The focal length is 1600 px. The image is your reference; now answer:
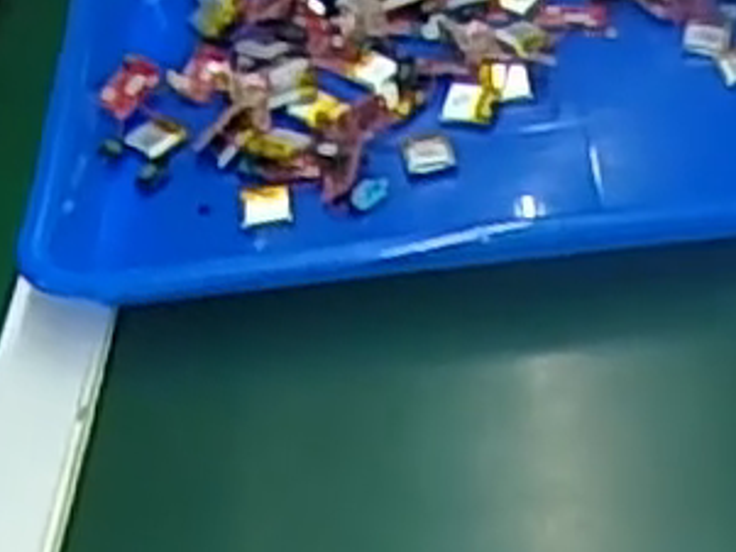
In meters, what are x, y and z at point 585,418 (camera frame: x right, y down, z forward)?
(0.072, 0.048, 0.528)

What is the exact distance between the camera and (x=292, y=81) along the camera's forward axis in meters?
0.669

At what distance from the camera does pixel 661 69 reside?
667 mm

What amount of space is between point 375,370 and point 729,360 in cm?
12.5

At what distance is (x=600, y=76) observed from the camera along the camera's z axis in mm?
668

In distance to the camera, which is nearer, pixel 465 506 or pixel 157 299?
pixel 465 506

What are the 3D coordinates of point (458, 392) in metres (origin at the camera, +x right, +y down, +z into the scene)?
(0.031, 0.040, 0.556)

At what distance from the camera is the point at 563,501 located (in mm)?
499

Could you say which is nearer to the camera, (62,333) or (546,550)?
(546,550)

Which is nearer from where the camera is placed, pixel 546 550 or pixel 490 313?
pixel 546 550

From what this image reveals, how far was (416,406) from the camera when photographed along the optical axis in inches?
21.80

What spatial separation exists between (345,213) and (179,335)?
0.078 meters

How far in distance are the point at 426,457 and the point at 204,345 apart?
0.101m

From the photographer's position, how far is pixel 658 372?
543 mm

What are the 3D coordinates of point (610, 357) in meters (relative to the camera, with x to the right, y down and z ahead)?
(0.085, 0.029, 0.559)

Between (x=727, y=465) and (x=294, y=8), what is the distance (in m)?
0.309

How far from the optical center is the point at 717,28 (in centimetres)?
66.4

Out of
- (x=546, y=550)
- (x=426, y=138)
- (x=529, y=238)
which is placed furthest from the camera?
(x=426, y=138)

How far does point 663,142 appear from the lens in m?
0.624

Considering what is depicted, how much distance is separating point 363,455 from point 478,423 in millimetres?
40

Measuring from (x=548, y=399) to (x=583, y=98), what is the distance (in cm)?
16.6

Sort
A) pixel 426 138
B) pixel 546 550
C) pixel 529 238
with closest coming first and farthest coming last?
1. pixel 546 550
2. pixel 529 238
3. pixel 426 138

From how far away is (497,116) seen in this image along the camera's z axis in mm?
647
